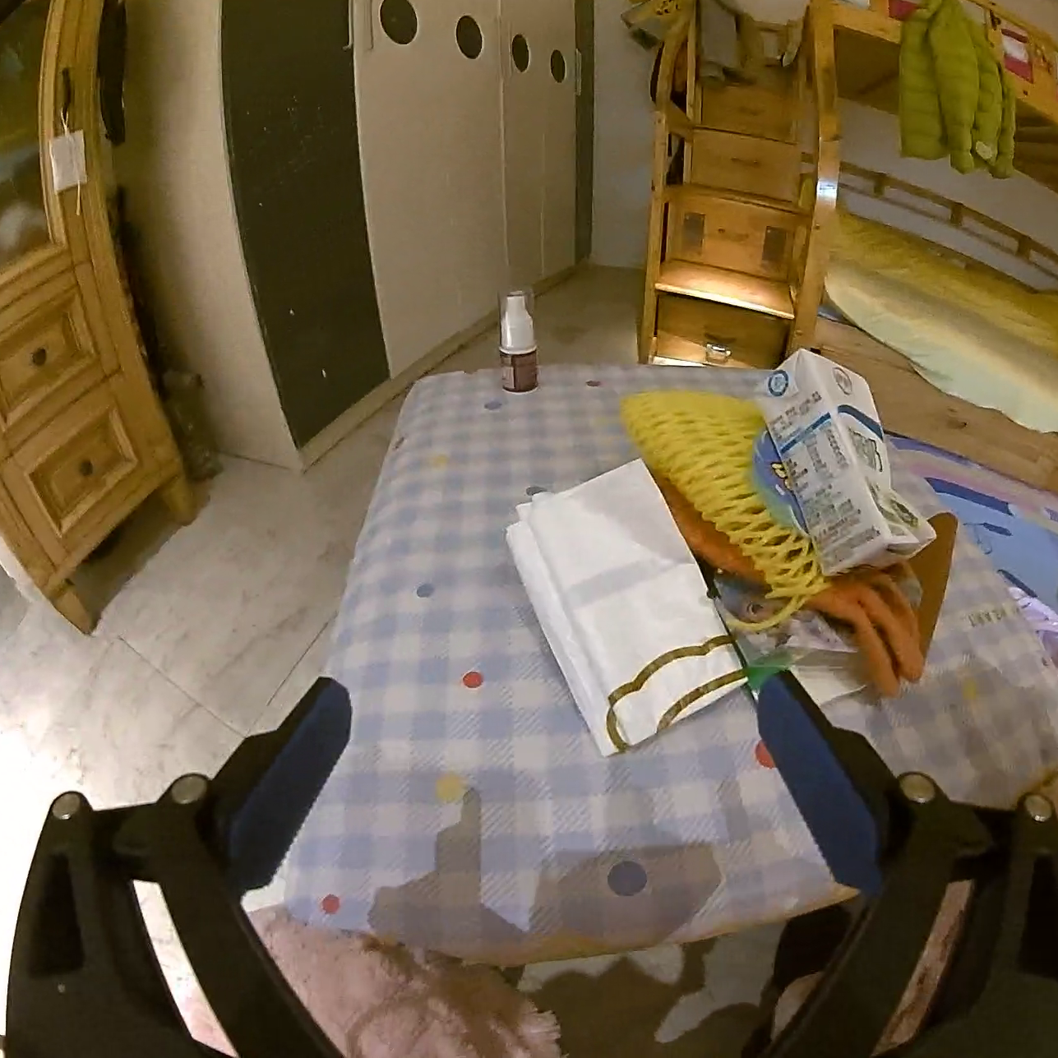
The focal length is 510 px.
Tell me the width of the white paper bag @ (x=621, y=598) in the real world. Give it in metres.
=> 0.078 m
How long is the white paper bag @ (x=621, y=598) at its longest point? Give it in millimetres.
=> 118 mm
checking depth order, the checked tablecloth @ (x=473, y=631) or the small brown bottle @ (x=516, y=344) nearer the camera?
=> the checked tablecloth
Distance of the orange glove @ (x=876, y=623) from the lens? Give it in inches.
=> 8.0 in
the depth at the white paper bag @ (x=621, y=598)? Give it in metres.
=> 0.224 m
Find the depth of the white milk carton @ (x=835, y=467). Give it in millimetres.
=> 197 mm
